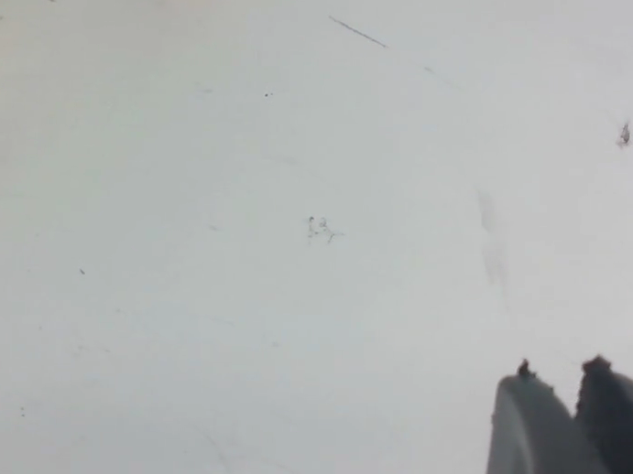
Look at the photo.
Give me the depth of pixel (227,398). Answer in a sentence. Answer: Pixel (227,398) appears at a camera distance of 0.257m.
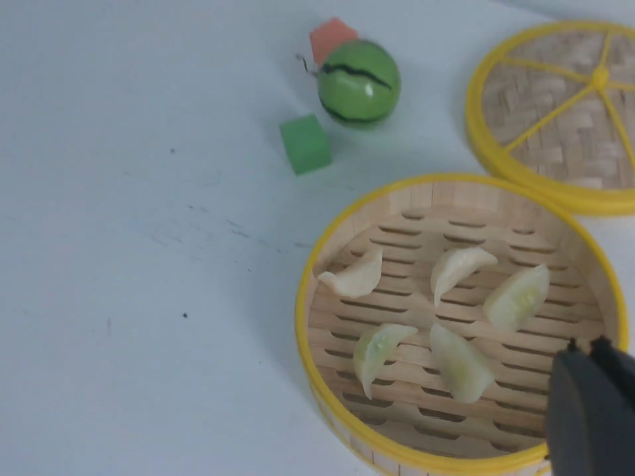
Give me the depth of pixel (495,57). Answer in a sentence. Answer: Pixel (495,57) appears at a camera distance of 0.581m.
